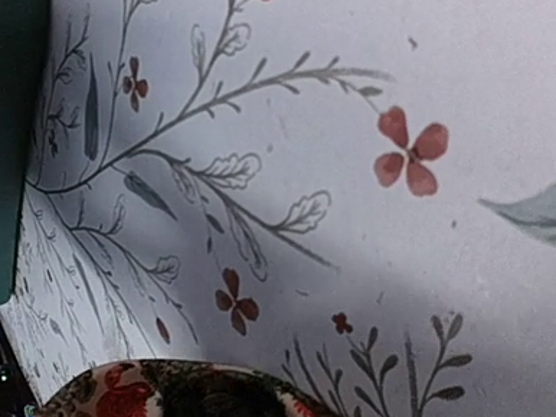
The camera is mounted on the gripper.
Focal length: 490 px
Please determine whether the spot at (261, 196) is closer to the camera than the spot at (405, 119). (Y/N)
N
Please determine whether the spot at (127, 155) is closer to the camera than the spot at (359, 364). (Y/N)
N
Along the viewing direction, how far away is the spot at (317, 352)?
roughly 8.7 cm
